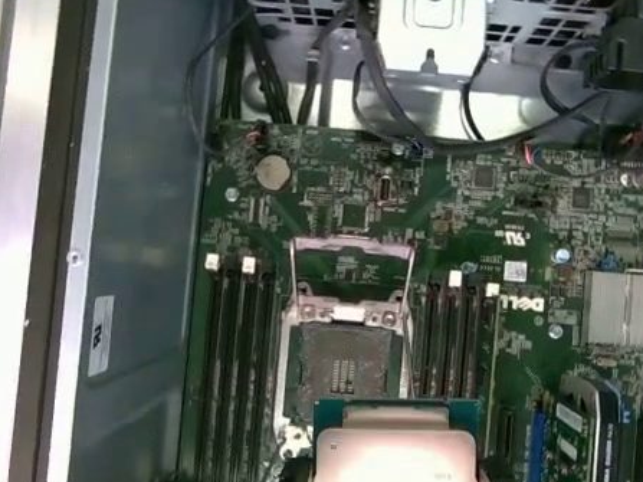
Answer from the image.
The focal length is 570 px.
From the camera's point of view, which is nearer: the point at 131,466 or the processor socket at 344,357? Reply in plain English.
In the depth comparison of the point at 131,466 and the processor socket at 344,357, the closer one is the point at 131,466.
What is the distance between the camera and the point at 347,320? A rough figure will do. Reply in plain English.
Measured from the camera, the point at 347,320 is 13 in away.
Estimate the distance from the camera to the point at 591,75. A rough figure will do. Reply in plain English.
The distance between the lens and the point at 591,75 is 11 in.
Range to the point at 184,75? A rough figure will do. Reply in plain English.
The distance from the camera to the point at 184,75 comes out to 12 in.
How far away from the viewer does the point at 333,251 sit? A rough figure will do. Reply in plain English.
The point at 333,251 appears at a camera distance of 13 in.
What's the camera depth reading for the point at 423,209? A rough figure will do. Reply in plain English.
The point at 423,209 has a depth from the camera of 13 in.
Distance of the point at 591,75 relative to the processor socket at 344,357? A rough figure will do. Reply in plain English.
The processor socket at 344,357 and the point at 591,75 sit about 8 in from each other.
